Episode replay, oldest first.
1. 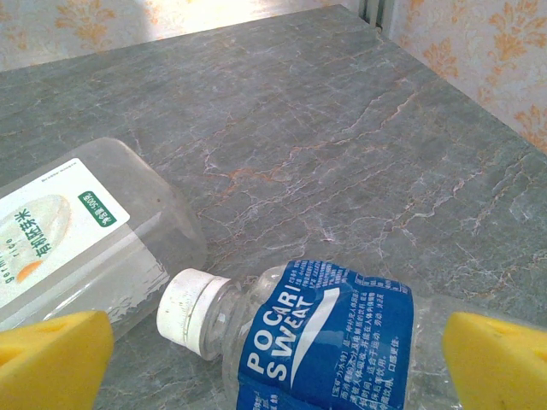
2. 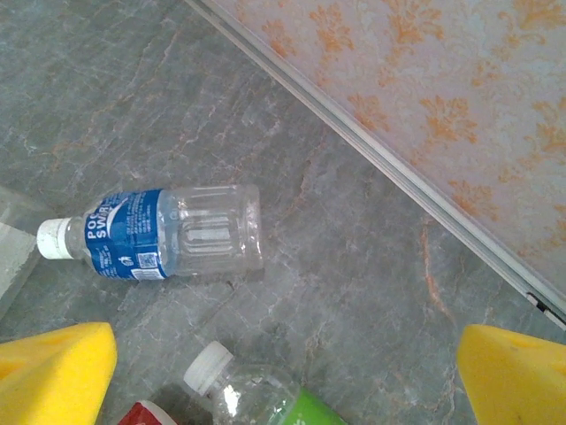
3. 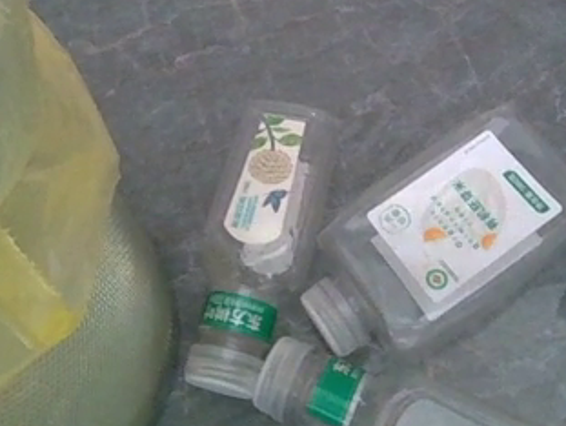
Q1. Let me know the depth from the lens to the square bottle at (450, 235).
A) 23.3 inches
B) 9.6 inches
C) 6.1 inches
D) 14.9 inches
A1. D

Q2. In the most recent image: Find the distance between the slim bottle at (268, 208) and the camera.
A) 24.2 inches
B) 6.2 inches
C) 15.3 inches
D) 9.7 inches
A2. C

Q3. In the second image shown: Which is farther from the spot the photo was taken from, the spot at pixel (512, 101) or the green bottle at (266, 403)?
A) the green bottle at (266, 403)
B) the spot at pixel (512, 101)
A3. B

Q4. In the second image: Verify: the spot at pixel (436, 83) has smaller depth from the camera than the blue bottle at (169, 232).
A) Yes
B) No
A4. B

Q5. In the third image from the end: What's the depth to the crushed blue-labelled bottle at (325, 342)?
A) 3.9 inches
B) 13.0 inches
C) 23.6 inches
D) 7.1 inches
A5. A

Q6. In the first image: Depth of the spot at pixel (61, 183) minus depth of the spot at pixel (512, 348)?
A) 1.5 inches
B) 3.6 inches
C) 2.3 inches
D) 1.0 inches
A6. B

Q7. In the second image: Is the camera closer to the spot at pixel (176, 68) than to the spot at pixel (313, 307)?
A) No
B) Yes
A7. A

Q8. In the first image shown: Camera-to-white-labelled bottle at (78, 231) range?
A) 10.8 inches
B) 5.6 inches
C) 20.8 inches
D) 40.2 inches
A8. B

